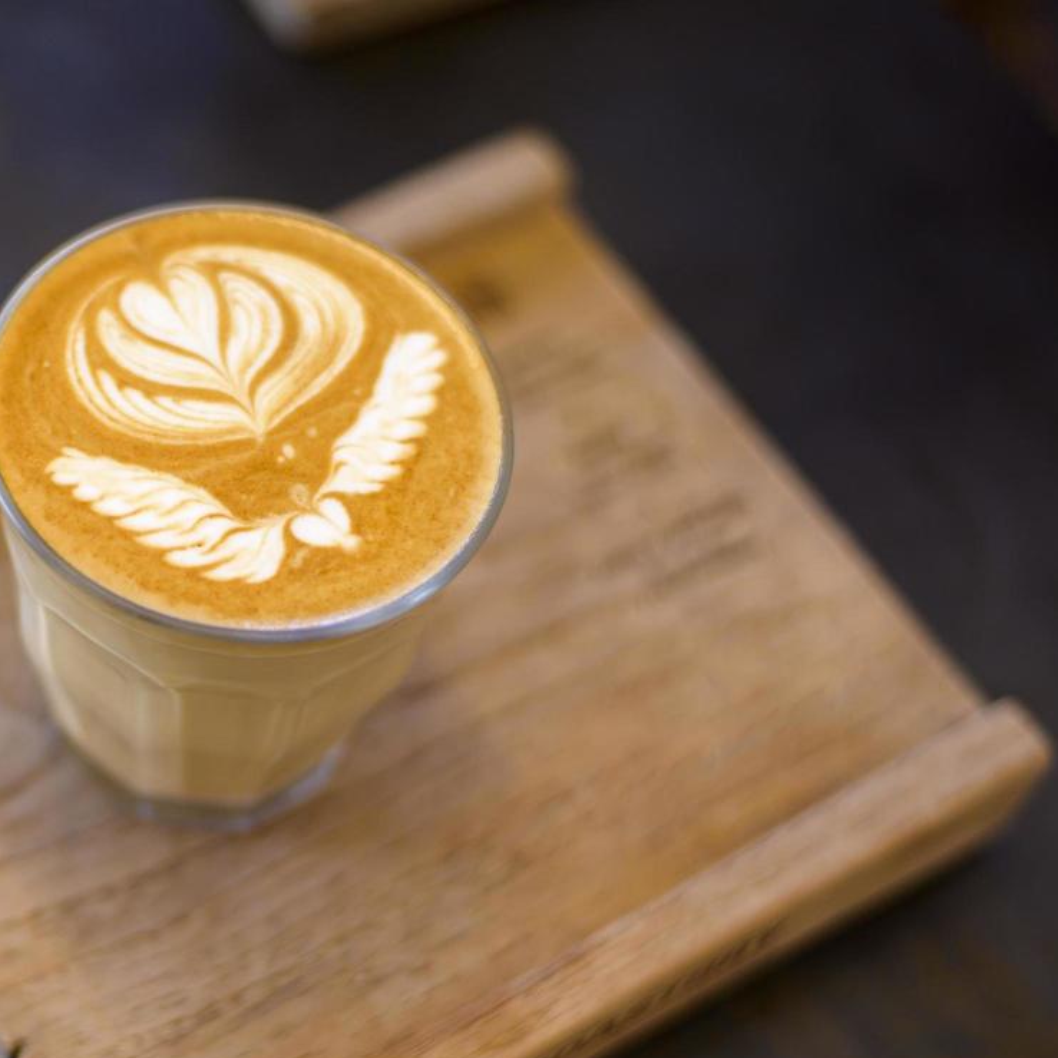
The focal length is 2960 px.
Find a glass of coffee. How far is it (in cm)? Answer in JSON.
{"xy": [230, 491], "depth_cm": 47.0}
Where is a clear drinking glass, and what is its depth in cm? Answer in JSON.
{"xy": [202, 674], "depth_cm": 46.5}
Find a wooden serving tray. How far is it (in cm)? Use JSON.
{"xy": [453, 820], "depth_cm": 52.5}
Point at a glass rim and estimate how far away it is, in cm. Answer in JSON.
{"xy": [247, 630], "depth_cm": 44.8}
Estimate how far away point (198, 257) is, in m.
0.495
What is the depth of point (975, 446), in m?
0.614
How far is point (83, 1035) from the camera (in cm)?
49.4
